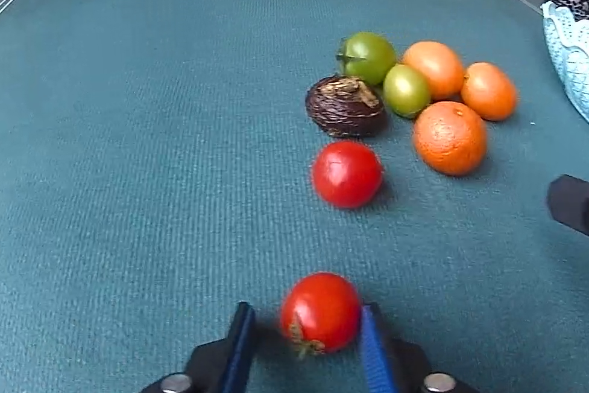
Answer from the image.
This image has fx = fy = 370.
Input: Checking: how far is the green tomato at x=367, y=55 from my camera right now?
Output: About 200 mm from the camera.
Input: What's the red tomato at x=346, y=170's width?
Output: Close to 29 mm.
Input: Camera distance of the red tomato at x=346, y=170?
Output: 150 mm from the camera.
